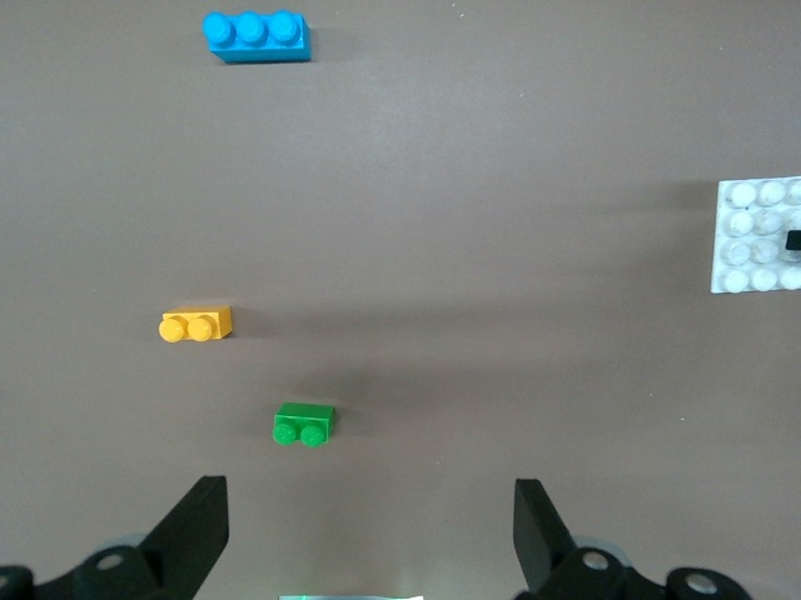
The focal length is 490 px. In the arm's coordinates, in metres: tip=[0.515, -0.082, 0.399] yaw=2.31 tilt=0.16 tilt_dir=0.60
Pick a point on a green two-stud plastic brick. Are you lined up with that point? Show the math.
Green two-stud plastic brick: at (307, 424)
Where the gripper would land: (402, 274)
Offset right in the picture: about -0.111 m
Offset up in the picture: about -0.164 m
Picture right, in the arm's axes = (cos(yaw), sin(yaw)) = (cos(2.31), sin(2.31)) = (-0.674, 0.739)
Picture up, in the arm's axes = (-sin(yaw), cos(yaw)) = (-0.739, -0.674)
Move = offset right * picture right + offset up * picture up = -0.111 * (-0.674, 0.739) + (-0.164) * (-0.739, -0.674) = (0.196, 0.029) m
Goal = tip + move = (0.515, -0.082) + (0.196, 0.029) = (0.711, -0.053) m
Length of the move = sqrt(0.196^2 + 0.029^2) = 0.198 m
Lined up (within 0.02 m)? 0.198 >= 0.02, so no
